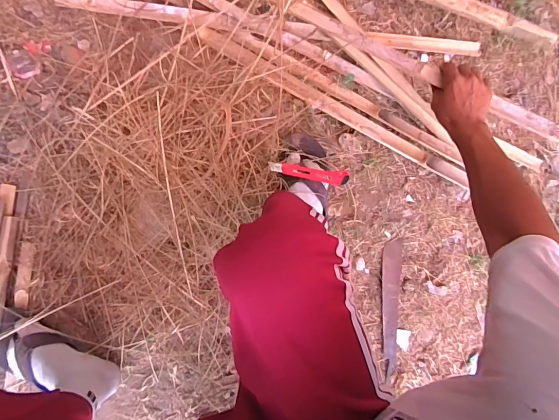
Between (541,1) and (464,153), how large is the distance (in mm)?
686

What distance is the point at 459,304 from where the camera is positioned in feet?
2.858

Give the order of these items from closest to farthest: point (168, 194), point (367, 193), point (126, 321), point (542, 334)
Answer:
point (542, 334) < point (168, 194) < point (126, 321) < point (367, 193)

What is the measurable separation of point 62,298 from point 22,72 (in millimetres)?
459

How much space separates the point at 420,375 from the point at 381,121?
601mm

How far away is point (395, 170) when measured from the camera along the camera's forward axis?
2.725 feet

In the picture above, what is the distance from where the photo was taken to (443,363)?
0.866 meters

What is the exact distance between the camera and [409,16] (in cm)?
83.3

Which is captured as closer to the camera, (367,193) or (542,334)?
(542,334)

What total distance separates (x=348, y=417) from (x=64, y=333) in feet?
1.975

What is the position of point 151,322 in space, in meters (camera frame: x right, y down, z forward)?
(-0.261, 0.229, 0.732)

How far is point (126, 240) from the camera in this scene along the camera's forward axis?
69.9 centimetres

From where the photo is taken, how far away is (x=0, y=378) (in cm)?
71.6

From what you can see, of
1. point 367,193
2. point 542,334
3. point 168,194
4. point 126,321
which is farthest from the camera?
point 367,193

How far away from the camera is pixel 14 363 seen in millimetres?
693

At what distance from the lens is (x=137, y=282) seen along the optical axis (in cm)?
70.9

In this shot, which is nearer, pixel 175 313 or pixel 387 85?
pixel 175 313

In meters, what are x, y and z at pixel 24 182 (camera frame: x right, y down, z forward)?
(-0.511, -0.055, 0.721)

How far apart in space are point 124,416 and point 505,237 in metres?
0.790

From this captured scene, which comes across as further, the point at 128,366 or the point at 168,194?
the point at 128,366

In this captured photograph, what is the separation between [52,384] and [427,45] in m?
1.050

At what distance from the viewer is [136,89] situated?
67.5 centimetres

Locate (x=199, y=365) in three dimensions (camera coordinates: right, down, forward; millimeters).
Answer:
(-172, 332, 769)
